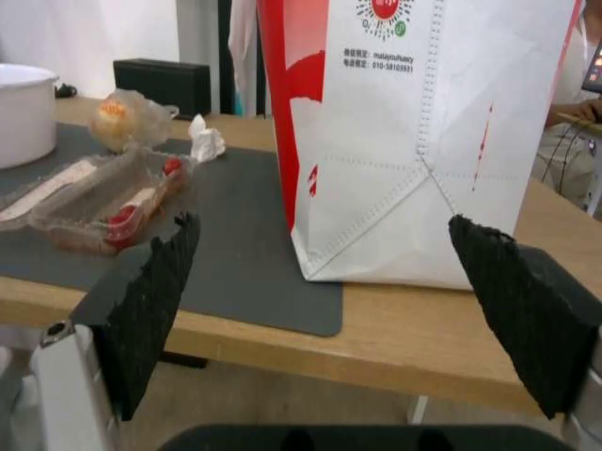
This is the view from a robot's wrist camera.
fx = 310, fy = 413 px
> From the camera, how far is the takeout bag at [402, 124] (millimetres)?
257
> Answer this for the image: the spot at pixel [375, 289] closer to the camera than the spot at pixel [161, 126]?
yep
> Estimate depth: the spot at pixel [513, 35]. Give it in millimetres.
241
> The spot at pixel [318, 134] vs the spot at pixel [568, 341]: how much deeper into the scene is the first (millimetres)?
192
